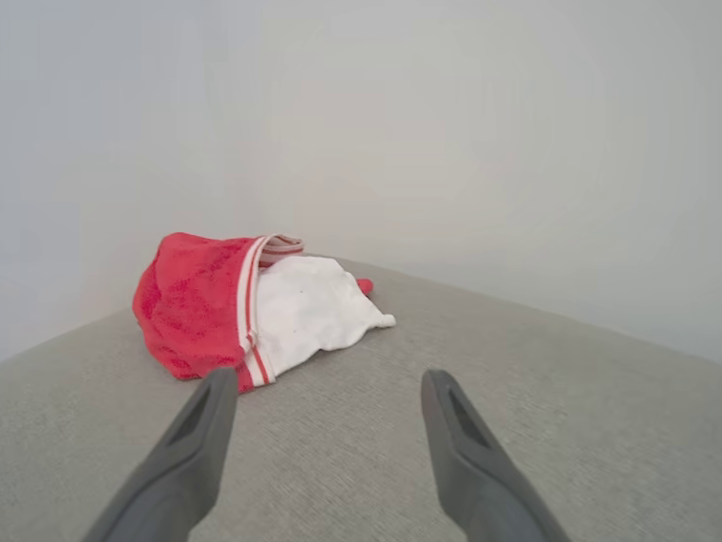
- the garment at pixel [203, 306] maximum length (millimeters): 215
